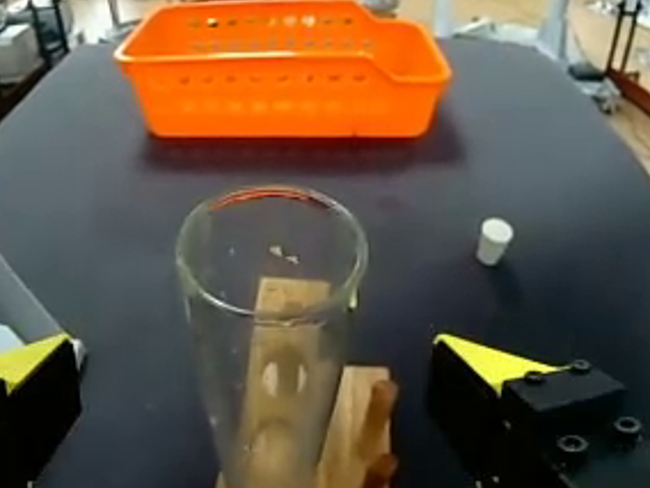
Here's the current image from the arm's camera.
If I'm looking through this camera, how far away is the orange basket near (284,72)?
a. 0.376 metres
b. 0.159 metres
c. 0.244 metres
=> a.
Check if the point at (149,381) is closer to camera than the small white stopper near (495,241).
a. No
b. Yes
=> b.
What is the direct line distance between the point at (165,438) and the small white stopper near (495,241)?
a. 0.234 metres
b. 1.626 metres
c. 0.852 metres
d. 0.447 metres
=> a.
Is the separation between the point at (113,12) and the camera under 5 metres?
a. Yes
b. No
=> a.
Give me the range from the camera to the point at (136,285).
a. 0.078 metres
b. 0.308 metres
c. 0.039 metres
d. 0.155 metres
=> b.
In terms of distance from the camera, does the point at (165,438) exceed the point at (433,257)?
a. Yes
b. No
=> b.
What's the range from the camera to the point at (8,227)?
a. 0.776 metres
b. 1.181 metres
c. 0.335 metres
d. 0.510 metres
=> c.
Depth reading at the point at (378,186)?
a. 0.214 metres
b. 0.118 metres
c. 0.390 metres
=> c.
